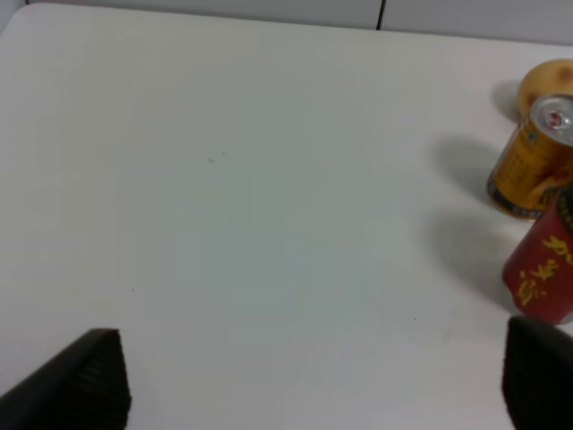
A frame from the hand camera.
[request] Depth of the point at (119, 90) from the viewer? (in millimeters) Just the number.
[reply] 495
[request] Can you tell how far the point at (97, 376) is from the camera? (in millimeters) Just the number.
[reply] 101
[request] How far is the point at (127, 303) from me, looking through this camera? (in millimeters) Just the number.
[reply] 363
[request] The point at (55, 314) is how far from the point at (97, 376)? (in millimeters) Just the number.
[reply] 279
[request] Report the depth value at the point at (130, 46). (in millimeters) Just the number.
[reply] 538
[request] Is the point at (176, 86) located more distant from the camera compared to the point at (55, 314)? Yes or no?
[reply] yes
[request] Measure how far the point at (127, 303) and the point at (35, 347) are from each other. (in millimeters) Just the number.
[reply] 59
